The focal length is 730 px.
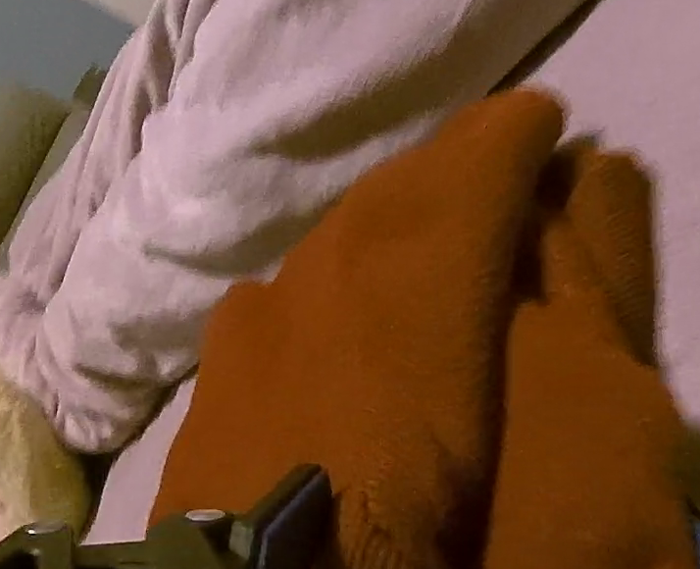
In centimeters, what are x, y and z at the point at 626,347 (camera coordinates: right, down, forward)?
(5.6, 1.3, 14.2)

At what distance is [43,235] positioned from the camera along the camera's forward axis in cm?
99.3

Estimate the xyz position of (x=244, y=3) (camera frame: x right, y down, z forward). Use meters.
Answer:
(-0.060, -0.149, 0.369)

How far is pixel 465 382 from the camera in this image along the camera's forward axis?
0.135 m

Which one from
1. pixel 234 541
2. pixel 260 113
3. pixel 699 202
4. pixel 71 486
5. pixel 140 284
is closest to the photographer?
pixel 234 541

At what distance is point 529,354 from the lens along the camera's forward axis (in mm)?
137

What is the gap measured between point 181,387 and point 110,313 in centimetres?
8.9

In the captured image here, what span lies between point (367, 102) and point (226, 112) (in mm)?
107

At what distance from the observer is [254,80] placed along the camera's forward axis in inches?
14.25

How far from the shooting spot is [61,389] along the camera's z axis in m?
0.698

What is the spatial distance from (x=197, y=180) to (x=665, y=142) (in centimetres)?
28.6

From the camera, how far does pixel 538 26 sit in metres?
0.258

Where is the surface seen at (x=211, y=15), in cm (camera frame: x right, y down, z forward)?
(-8.8, -16.1, 41.8)

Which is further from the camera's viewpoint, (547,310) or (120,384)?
(120,384)

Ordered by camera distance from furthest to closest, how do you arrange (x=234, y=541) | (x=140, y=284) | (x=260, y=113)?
1. (x=140, y=284)
2. (x=260, y=113)
3. (x=234, y=541)

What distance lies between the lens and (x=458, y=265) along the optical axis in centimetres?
15.1

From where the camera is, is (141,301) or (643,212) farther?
(141,301)

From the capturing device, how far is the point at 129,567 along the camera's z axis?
8.5 centimetres

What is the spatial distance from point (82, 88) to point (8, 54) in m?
0.299

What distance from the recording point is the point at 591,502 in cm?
10.8

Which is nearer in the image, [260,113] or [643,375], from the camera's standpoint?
[643,375]

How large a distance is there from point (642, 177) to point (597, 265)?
3.5cm

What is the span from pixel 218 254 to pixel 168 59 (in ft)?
0.842
